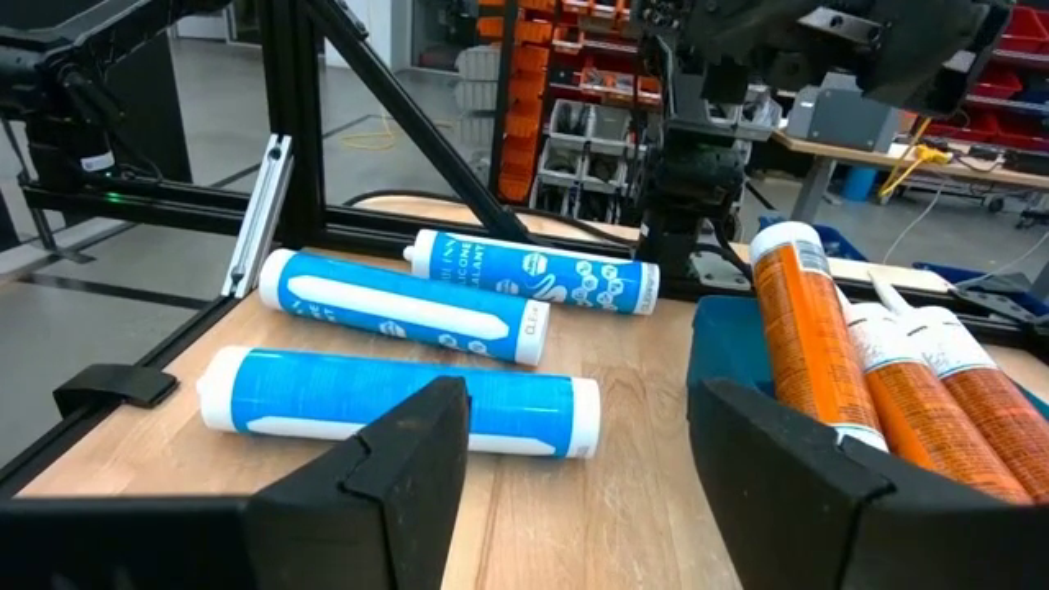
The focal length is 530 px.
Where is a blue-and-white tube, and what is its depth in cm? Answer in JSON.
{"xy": [274, 392], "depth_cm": 28.0}
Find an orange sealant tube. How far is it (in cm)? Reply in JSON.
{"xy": [817, 376], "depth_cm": 29.1}
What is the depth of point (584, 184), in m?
2.018
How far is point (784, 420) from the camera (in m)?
0.079
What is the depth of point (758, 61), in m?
0.300
